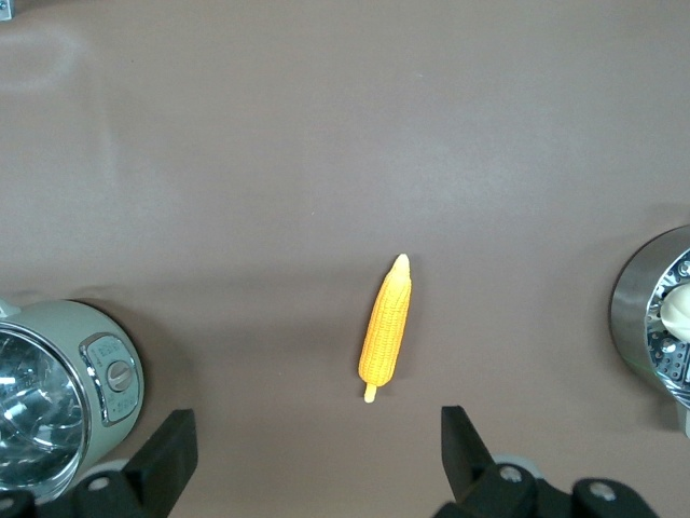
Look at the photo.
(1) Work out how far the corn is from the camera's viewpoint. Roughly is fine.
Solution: 55 cm
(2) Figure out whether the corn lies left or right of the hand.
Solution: right
